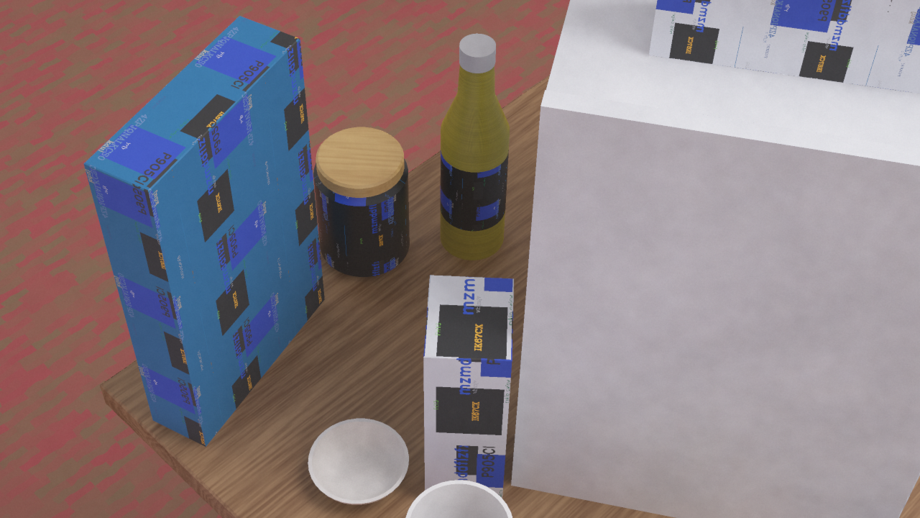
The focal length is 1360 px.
The box located at (213,225) is how far from the camera? Tell me briefly. Somewhere near 99.4 centimetres.
Camera-wise, point (71,192) or the jar located at (362,201), which is closer? Answer in a sentence. The nearer one is the jar located at (362,201).
I need to know: is the bottle located at (474,157) over 90 centimetres from the camera? Yes or no? Yes
Determine whether point (212,459) or point (718,109) is closer to the camera. Tell me briefly. Point (718,109), it seems.
